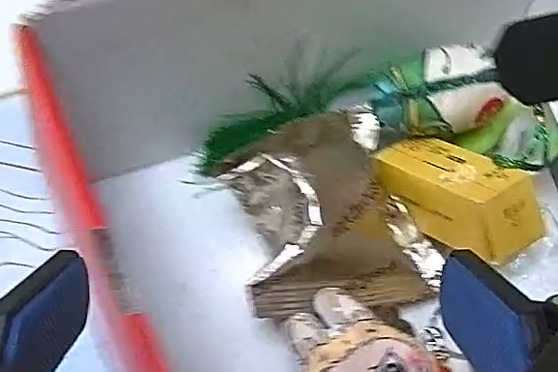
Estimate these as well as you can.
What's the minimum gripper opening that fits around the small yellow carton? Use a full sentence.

Width-wise, the small yellow carton comes in at 4.1 centimetres.

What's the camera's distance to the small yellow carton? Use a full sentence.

From where the picture was taken, the small yellow carton is about 28.8 centimetres away.

